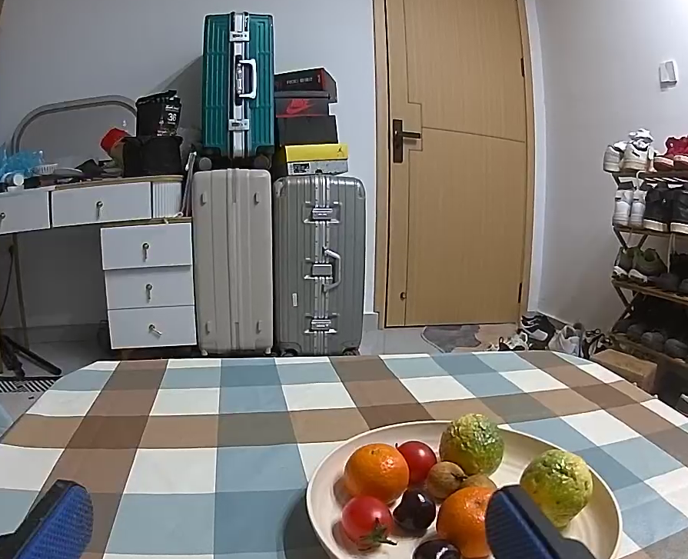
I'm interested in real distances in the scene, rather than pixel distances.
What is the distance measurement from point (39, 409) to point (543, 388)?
0.54m

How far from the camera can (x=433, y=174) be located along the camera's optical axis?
2.36 metres

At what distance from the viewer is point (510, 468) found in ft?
1.04

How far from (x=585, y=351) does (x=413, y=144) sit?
1.27 metres

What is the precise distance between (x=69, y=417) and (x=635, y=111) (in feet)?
7.61

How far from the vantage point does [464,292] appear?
8.247ft

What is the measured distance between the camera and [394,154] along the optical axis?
229.4 centimetres

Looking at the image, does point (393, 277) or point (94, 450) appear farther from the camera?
point (393, 277)

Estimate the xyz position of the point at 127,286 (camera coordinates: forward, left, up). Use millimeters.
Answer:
(1629, 797, -10)

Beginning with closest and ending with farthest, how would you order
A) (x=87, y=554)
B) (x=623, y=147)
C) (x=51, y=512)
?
(x=51, y=512)
(x=87, y=554)
(x=623, y=147)

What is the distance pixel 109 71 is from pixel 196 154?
0.77 meters

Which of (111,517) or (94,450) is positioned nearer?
(111,517)

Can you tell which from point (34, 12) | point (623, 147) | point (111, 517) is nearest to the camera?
point (111, 517)

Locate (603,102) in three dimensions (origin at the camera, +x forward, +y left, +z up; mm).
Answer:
(1967, -1289, 905)

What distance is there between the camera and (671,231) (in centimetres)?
132.6

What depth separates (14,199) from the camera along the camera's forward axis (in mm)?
1434

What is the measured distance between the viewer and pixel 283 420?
1.329 feet

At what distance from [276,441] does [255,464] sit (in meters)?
0.04

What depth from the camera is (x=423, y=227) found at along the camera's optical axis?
2391mm

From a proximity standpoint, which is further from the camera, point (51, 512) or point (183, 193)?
point (183, 193)

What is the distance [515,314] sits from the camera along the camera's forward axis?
261.7 centimetres

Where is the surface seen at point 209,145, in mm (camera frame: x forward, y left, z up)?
(1675, 488, 512)

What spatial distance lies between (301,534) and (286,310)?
154.5 centimetres
